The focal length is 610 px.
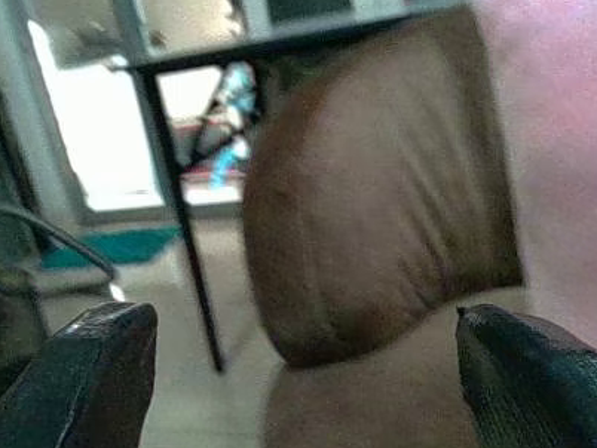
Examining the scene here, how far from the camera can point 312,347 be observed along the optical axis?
657 millimetres

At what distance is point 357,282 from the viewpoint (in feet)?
2.15

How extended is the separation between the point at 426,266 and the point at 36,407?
2.257ft

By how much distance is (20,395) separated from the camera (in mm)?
67

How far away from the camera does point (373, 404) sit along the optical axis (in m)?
0.57

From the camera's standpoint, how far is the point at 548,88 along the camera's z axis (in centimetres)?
32.5

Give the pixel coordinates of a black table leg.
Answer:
[183, 220]

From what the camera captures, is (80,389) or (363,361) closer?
(80,389)

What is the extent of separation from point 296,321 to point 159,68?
0.64 metres

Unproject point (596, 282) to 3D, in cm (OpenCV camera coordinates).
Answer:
(15.5, 3.1, 32.1)

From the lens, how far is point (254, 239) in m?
0.65

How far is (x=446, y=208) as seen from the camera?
2.422 ft

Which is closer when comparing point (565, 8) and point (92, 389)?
point (92, 389)

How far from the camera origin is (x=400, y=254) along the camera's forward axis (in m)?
0.70

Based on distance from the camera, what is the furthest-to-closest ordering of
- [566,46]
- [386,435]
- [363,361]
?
[363,361] > [386,435] > [566,46]

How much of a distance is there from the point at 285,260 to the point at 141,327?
54.2cm

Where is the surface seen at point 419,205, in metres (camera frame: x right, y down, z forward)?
(0.141, -0.020, 0.720)
